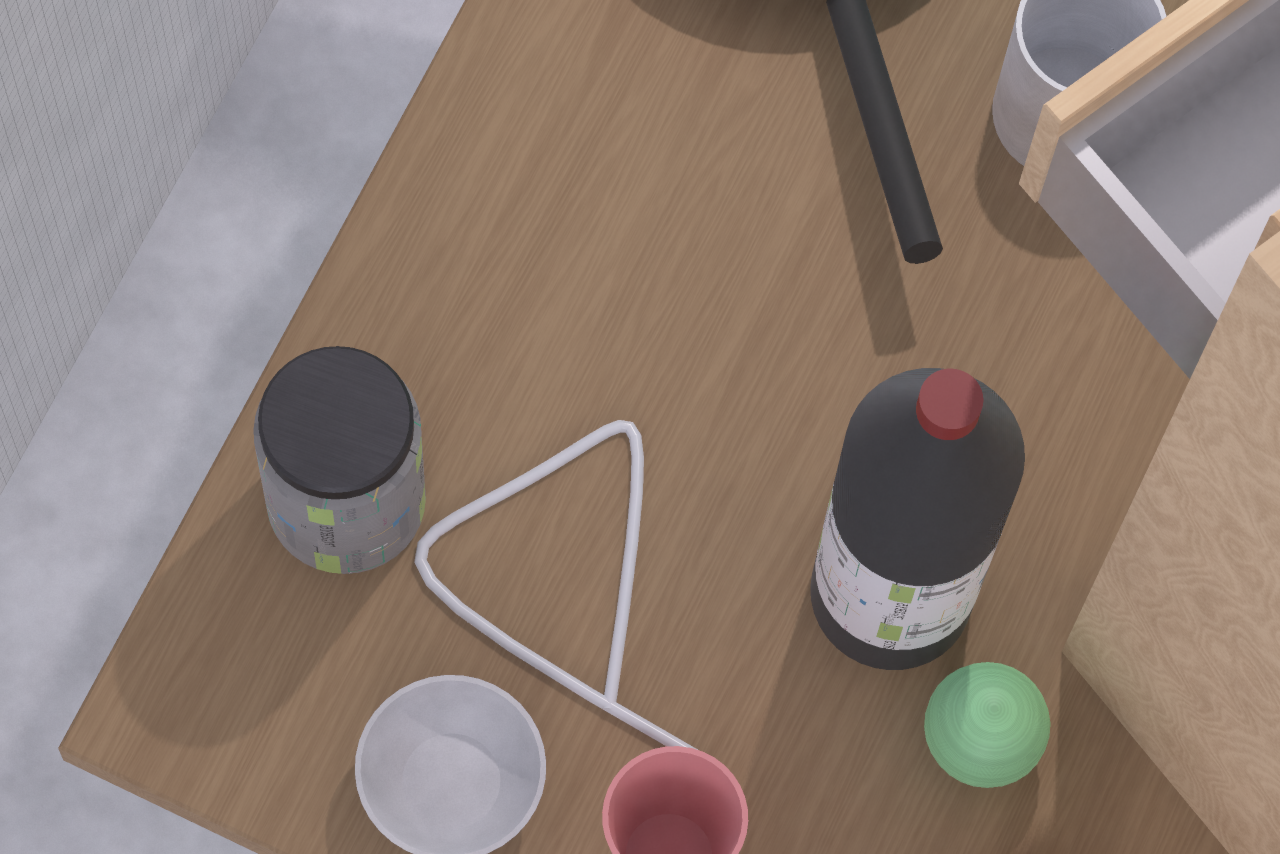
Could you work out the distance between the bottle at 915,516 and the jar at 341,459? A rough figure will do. 1 foot
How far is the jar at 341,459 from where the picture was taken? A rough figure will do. 7 feet
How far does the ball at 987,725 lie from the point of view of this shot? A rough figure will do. 7 feet
